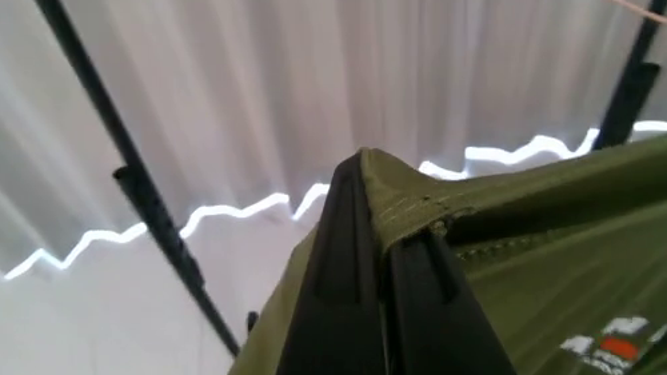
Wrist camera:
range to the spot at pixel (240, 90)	48.1 in
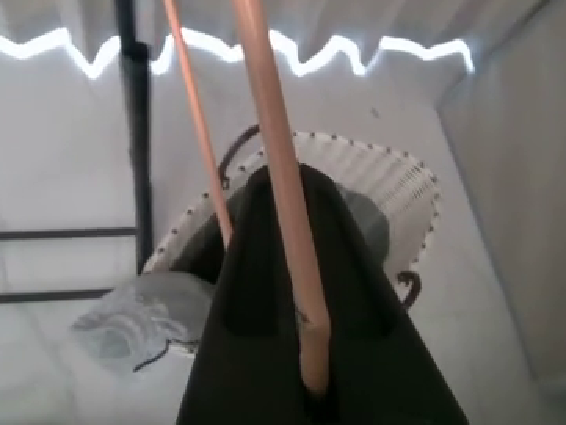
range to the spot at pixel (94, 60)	52.3 in
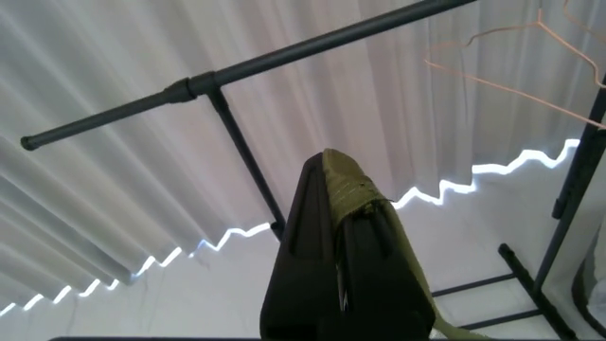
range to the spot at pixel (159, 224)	61.5 in
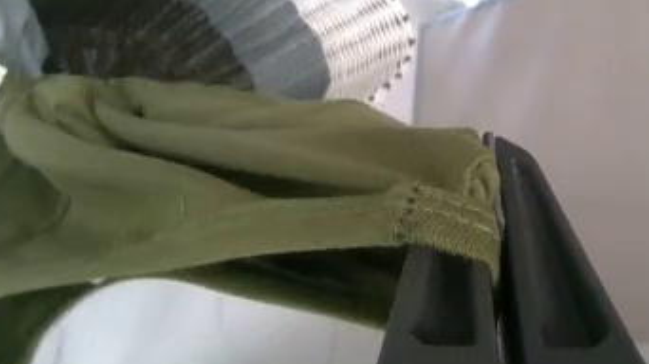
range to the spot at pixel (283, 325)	44.2 in
